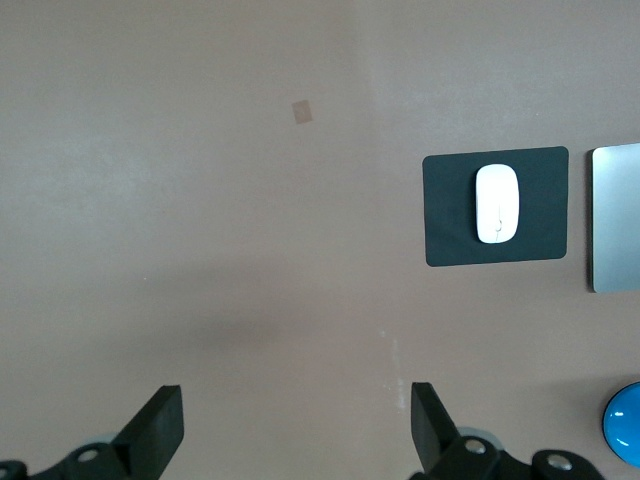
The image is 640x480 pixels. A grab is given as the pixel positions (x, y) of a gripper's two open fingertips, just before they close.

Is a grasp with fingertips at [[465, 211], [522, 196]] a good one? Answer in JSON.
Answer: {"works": true}

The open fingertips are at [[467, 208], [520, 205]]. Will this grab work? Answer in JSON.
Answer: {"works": true}

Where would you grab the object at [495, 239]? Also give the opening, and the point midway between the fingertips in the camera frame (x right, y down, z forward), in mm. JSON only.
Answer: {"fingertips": [[466, 205], [520, 201]], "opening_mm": 78, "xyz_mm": [246, -59, 557]}

